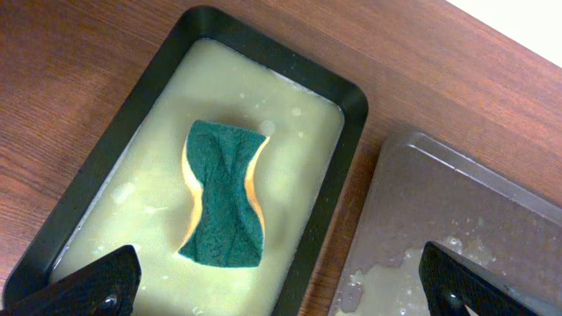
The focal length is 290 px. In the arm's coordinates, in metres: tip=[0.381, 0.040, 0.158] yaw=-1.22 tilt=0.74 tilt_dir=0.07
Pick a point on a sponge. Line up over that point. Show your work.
Sponge: pixel (223, 240)
Spot straight below the gripper: (238, 242)
Error right in the picture ~ -0.011 m
Error up in the picture ~ 0.001 m
Picture right, in the arm's axes = (cos(yaw), sin(yaw)) = (cos(-1.22), sin(-1.22)) = (0.344, -0.939)
Picture up, in the arm's axes = (-sin(yaw), cos(yaw)) = (0.939, 0.344)
Move = error right * picture right + error up * picture up = -0.011 * (0.344, -0.939) + 0.001 * (0.939, 0.344) = (-0.003, 0.011) m
New position = tip + move = (0.381, 0.040) + (-0.003, 0.011) = (0.378, 0.051) m
Length of the move = sqrt((-0.003)**2 + 0.011**2) = 0.011 m
Lined up to begin with (within 0.02 m)? 0.011 < 0.02, so yes
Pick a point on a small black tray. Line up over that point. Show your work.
Small black tray: pixel (204, 23)
Spot straight below the gripper: (238, 242)
Error right in the picture ~ -0.041 m
Error up in the picture ~ 0.198 m
Picture right, in the arm's axes = (cos(yaw), sin(yaw)) = (cos(-1.22), sin(-1.22)) = (0.344, -0.939)
Picture up, in the arm's axes = (-sin(yaw), cos(yaw)) = (0.939, 0.344)
Move = error right * picture right + error up * picture up = -0.041 * (0.344, -0.939) + 0.198 * (0.939, 0.344) = (0.172, 0.107) m
New position = tip + move = (0.381, 0.040) + (0.172, 0.107) = (0.553, 0.147) m
Length of the move = sqrt(0.172**2 + 0.107**2) = 0.203 m
Lined up to begin with (within 0.02 m)? 0.203 >= 0.02, so no
